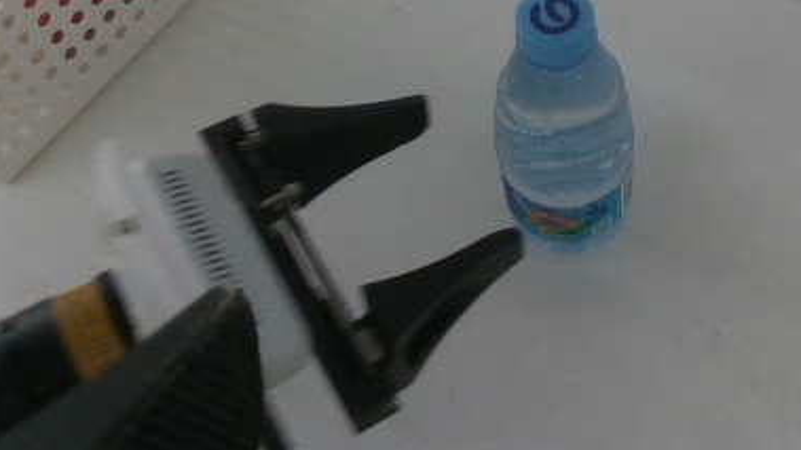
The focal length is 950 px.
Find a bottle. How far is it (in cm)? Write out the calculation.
Location: (563, 129)
Edge pixels: (493, 122), (630, 112)
Span in the image = √((630 − 493)² + (122 − 112)²) = 137 px
Physical span ≈ 6.0 cm
Distance = focal length × physical span / span in the image = 950 × 6.0 / 137 = 41.6 cm
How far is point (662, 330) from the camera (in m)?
0.472
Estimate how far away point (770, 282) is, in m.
0.481
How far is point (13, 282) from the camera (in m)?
0.519
